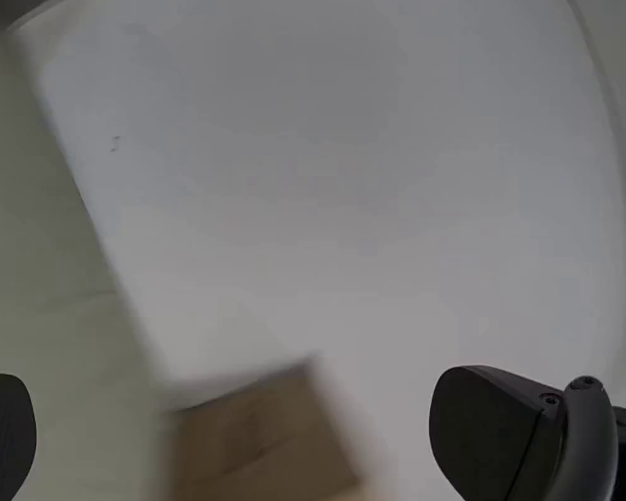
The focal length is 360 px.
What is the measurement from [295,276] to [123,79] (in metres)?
0.854

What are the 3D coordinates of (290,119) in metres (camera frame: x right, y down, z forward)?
(-0.065, -0.425, 1.111)

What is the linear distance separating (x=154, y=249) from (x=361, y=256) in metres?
0.694

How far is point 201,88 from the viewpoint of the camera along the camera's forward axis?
100.3 cm

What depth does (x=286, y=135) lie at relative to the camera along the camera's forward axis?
1.114 meters

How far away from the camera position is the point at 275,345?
1.205 metres

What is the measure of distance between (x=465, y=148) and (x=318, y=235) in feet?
2.382

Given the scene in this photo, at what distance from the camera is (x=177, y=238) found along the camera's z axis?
3.439 feet

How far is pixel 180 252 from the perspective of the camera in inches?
41.67

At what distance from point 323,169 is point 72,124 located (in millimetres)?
835

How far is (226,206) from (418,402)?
1.142m

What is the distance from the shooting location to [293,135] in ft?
3.681

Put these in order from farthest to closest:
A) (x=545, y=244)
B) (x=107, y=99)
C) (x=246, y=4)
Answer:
(x=545, y=244) > (x=246, y=4) > (x=107, y=99)

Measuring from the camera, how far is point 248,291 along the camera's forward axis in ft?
3.762

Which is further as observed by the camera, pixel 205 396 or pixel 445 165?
pixel 445 165

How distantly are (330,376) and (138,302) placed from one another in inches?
28.62

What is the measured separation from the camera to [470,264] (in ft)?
4.709

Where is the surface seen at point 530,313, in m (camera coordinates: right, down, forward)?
(1.105, 0.342, 1.624)

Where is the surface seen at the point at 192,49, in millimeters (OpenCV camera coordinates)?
(-368, -643, 972)

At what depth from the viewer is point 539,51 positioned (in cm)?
147.9

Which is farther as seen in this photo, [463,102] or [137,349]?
[463,102]

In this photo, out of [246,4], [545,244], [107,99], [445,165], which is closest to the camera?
[107,99]
